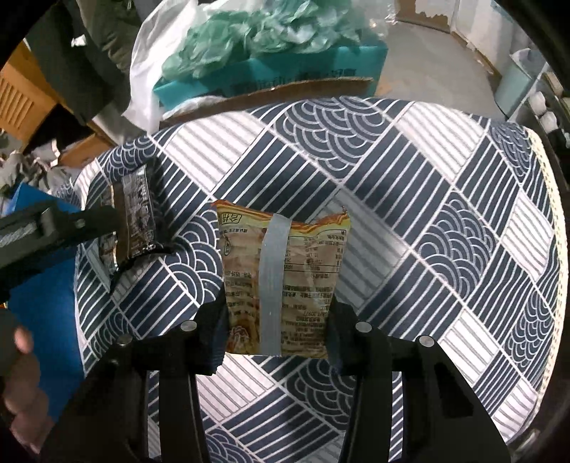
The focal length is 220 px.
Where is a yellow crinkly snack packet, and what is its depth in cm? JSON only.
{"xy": [281, 278], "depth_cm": 8.6}
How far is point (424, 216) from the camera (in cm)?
14.1
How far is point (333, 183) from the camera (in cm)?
15.8
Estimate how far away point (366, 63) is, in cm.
22.3
